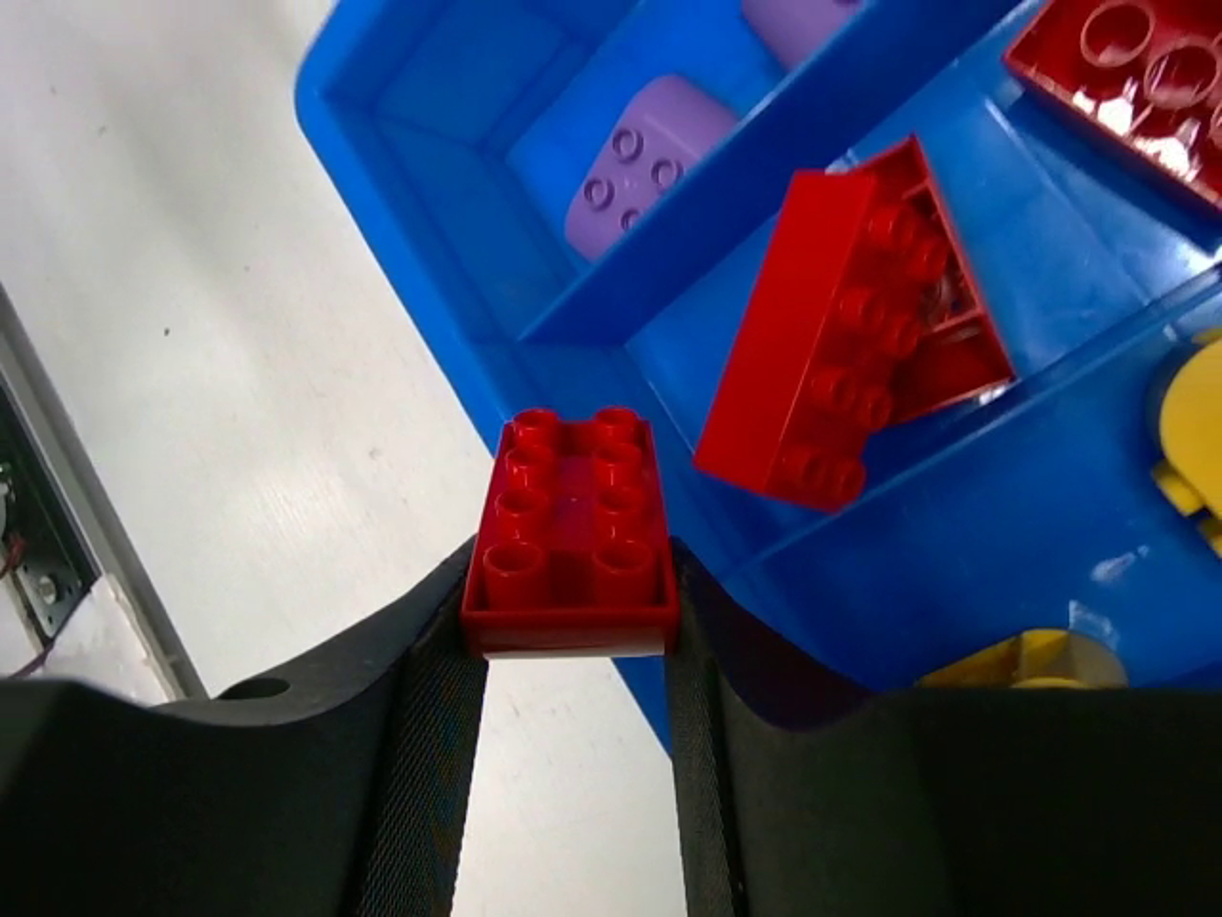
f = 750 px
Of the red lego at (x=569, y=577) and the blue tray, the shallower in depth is the red lego.
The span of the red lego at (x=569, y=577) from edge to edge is 3.2 centimetres.
